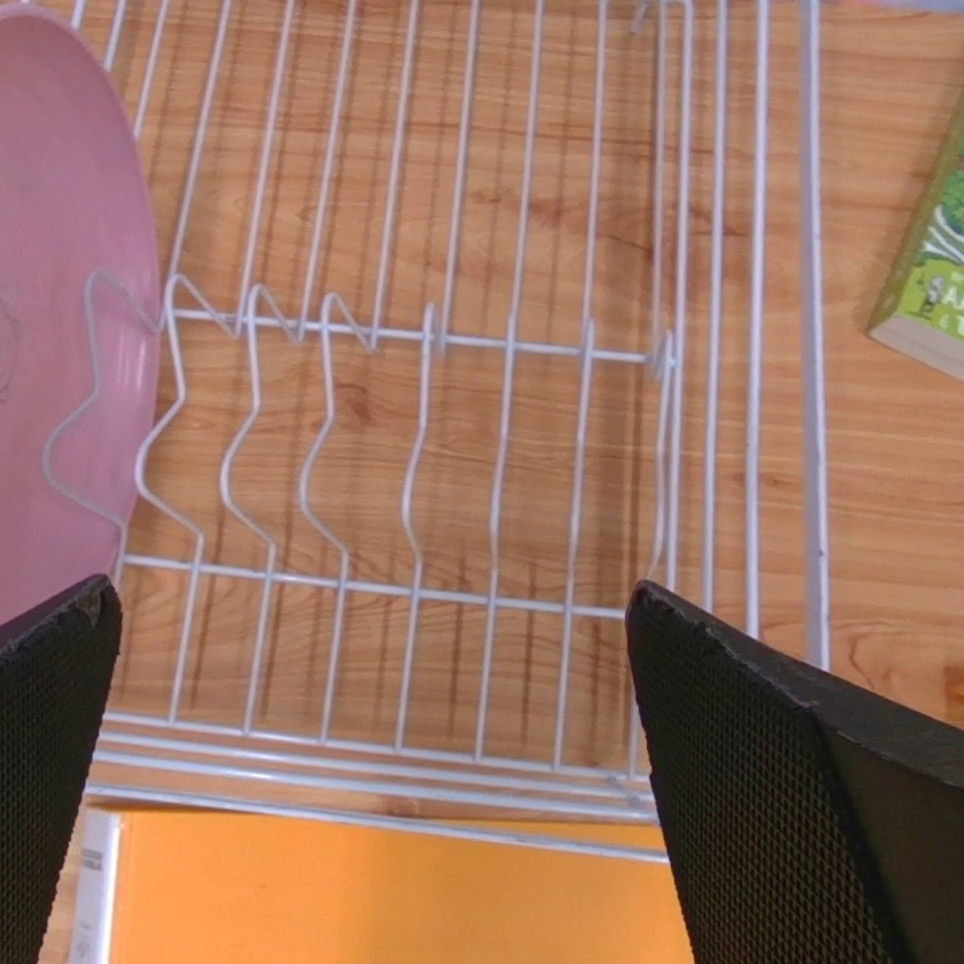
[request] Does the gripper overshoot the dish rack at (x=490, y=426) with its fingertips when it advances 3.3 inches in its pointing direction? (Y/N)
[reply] N
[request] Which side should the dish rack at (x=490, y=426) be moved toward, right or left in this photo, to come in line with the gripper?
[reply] left
